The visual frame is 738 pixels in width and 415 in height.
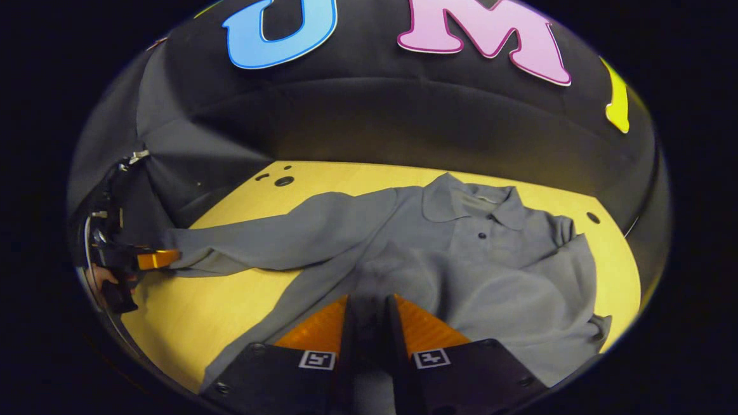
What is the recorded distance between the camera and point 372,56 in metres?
0.29

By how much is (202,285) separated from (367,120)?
49.9cm

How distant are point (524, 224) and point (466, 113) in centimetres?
28.1

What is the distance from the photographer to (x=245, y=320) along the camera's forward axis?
0.19 meters

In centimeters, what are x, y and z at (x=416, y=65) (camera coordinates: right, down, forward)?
(9.0, -30.5, 29.0)

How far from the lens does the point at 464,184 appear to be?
1.372 feet

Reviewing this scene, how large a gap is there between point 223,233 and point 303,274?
0.20 metres

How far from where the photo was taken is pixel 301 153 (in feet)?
1.68

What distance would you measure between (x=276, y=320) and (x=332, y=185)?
348 millimetres

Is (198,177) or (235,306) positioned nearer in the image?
(235,306)

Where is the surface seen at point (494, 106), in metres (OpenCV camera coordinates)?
(0.261, -0.240, 0.319)

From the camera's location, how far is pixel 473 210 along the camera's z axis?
13.96 inches

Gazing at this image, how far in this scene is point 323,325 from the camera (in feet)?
0.30

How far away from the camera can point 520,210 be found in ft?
1.12

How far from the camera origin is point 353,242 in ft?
1.01

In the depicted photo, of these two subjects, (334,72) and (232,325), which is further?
(334,72)

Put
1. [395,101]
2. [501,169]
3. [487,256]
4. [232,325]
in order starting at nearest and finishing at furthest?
[232,325] → [487,256] → [395,101] → [501,169]

